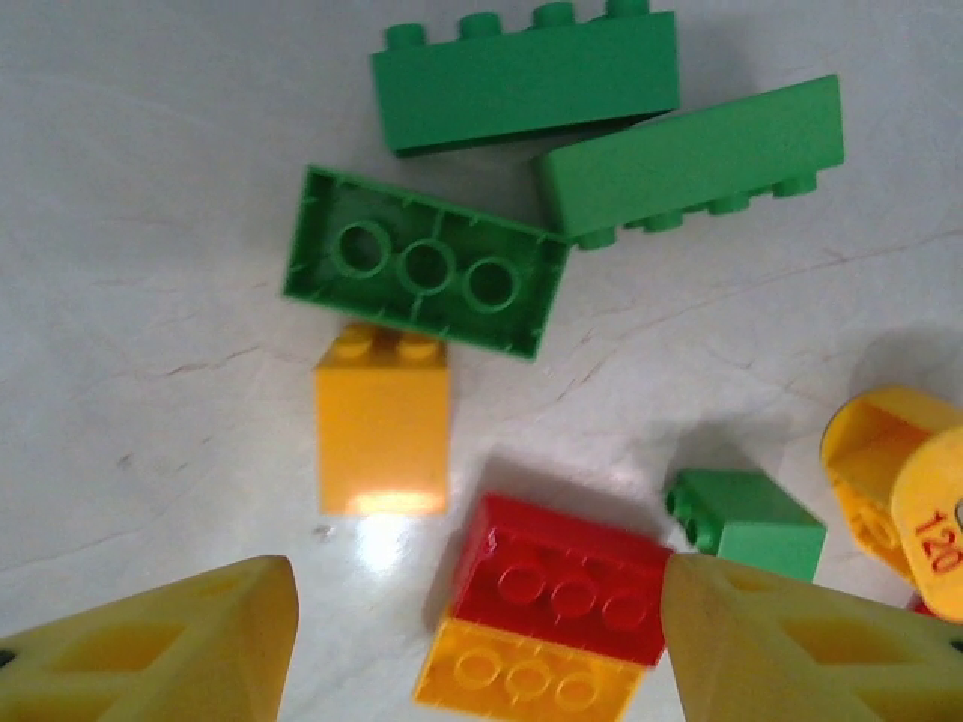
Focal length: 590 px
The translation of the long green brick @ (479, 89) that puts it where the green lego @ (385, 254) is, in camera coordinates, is 2.2 centimeters left, 3.1 centimeters down and 1.7 centimeters forward.
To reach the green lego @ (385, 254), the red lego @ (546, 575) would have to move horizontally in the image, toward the left.
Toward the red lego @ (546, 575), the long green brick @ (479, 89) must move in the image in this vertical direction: down.
